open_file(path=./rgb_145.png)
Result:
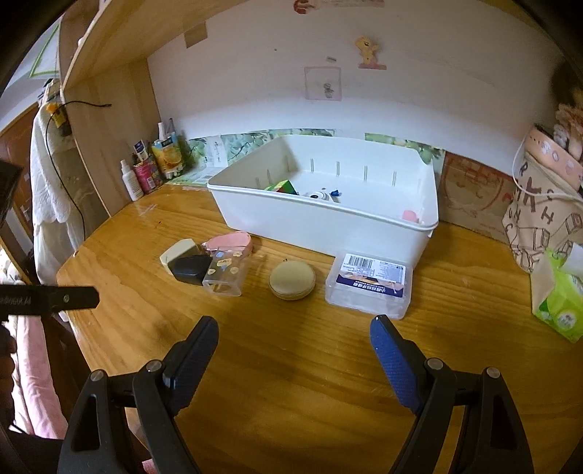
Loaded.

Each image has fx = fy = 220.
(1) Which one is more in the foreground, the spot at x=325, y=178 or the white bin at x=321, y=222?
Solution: The white bin at x=321, y=222
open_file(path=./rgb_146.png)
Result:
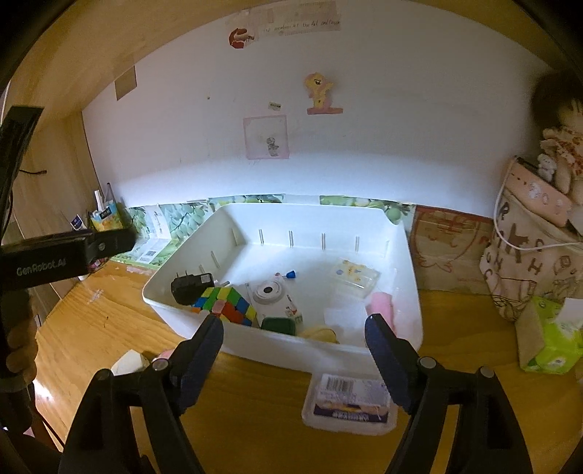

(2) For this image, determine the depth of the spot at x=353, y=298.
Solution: About 12.3 in
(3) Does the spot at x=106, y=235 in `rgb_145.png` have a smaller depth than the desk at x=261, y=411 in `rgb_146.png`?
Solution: No
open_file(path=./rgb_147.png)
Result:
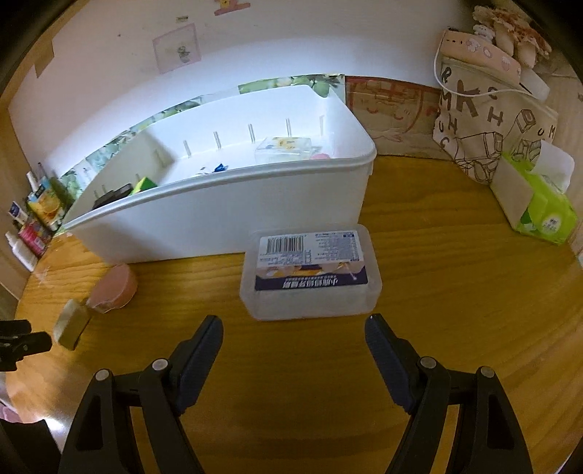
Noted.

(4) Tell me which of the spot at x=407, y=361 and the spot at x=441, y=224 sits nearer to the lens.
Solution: The spot at x=407, y=361
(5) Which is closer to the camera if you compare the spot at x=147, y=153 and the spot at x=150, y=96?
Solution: The spot at x=150, y=96
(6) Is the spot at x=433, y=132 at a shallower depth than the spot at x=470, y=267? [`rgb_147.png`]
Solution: No
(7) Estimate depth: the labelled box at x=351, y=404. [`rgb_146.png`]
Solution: About 6.7 in
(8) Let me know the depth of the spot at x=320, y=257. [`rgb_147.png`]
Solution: About 5.7 in
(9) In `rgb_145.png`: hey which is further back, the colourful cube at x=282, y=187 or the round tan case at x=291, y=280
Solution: The colourful cube
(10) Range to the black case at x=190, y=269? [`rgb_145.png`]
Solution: About 10.8 in
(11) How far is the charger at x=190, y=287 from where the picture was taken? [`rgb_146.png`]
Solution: About 10.6 in
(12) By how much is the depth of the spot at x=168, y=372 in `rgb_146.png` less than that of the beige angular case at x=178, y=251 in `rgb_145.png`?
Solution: 9.3 in
